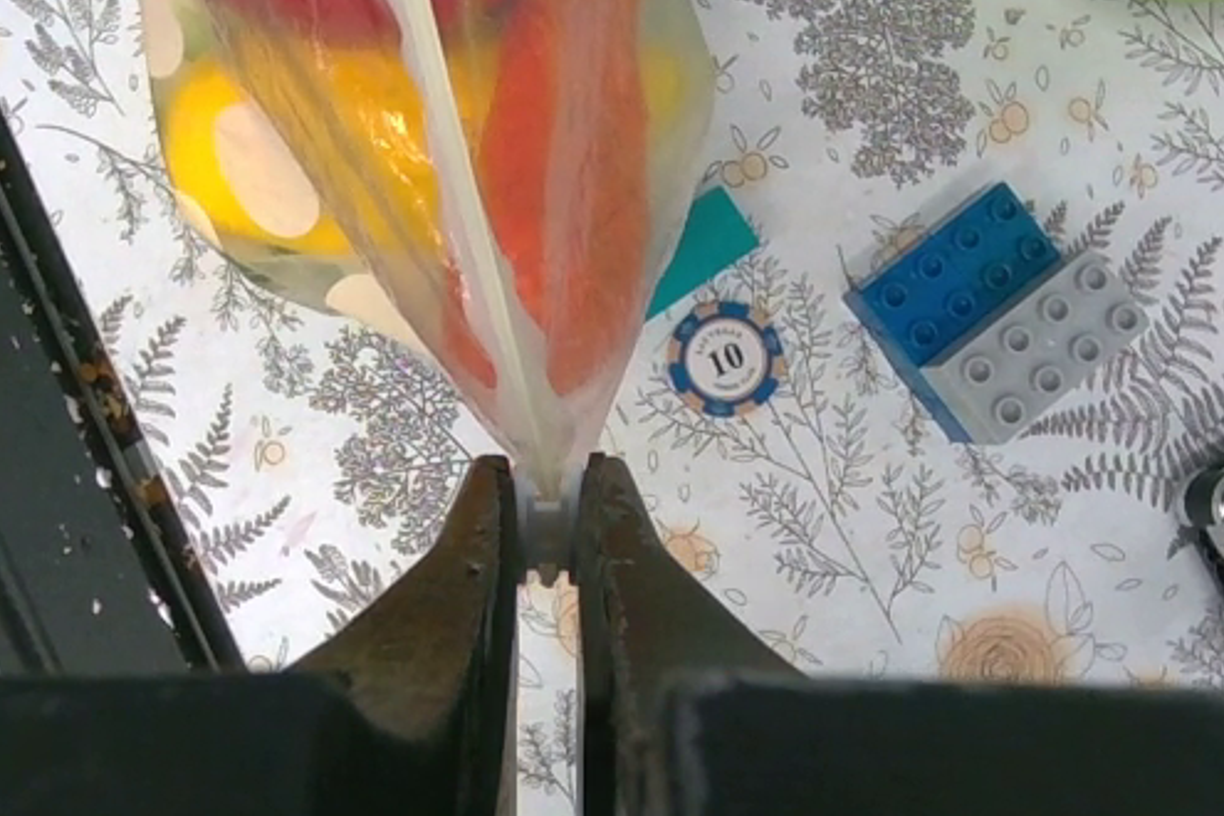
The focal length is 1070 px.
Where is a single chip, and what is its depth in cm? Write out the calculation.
Location: (728, 352)
Edges: (717, 417), (731, 301)
Apparent size = sqrt((731 - 717)^2 + (417 - 301)^2) = 117 px
Physical size ≈ 4.0 cm
Depth = focal length * physical size / apparent size = 1070 * 4.0 / 117 = 36.6 cm
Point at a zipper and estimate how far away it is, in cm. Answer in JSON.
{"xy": [443, 119], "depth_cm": 14.4}
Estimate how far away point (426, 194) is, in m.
0.15
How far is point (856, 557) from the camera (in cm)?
36.9
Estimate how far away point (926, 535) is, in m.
0.37
